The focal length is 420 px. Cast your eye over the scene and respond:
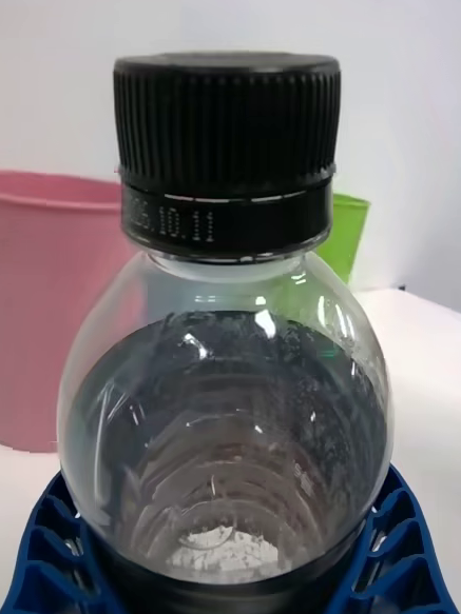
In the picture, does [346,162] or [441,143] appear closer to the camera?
[346,162]

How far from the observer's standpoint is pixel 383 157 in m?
0.808

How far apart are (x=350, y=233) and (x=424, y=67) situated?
422 mm

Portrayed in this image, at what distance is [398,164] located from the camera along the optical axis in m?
0.842

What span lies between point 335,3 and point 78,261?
1.907ft

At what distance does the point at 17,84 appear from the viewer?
1.430ft

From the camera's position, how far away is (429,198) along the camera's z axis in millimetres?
956

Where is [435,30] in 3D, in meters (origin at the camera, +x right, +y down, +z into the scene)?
(0.368, -0.500, 0.742)

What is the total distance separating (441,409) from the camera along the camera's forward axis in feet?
1.743

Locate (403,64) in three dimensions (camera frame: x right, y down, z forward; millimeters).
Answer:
(309, -433, 736)

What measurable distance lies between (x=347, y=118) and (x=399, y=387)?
46.3cm

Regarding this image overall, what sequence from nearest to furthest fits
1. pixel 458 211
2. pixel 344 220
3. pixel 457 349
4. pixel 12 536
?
pixel 12 536 → pixel 344 220 → pixel 457 349 → pixel 458 211

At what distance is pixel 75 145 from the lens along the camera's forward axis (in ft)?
1.611

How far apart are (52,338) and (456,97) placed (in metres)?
0.932

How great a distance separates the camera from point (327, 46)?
2.077 ft

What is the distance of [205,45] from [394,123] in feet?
1.405

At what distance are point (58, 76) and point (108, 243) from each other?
0.268 metres

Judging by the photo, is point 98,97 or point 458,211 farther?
point 458,211

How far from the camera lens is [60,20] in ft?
1.426

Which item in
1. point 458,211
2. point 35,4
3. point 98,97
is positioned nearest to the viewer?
point 35,4

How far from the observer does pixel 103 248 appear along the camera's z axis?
31.4 cm

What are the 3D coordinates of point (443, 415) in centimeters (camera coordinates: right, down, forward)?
(26.7, 13.6, 51.6)

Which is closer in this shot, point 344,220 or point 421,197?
point 344,220
